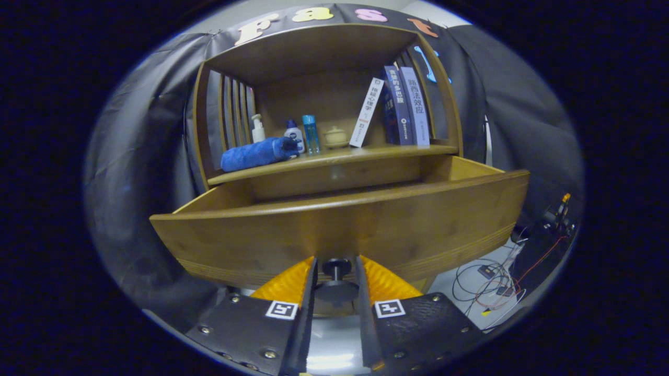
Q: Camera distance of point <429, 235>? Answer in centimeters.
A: 14.2 centimetres
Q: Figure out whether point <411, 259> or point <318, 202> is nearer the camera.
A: Point <318, 202>
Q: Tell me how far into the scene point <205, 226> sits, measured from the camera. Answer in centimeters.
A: 13.3 centimetres
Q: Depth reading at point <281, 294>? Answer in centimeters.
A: 8.1 centimetres
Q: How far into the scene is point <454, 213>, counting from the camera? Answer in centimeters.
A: 13.2 centimetres
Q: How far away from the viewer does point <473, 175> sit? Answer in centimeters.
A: 22.3 centimetres
